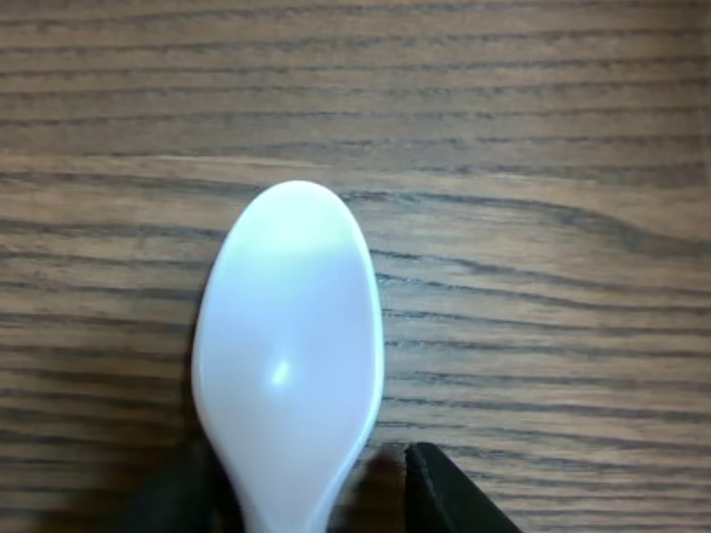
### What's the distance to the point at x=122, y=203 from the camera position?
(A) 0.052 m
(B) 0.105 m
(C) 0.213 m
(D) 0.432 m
B

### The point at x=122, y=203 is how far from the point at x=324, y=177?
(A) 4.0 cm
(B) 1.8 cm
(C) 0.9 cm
A

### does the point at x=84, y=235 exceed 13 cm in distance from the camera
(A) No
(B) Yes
A

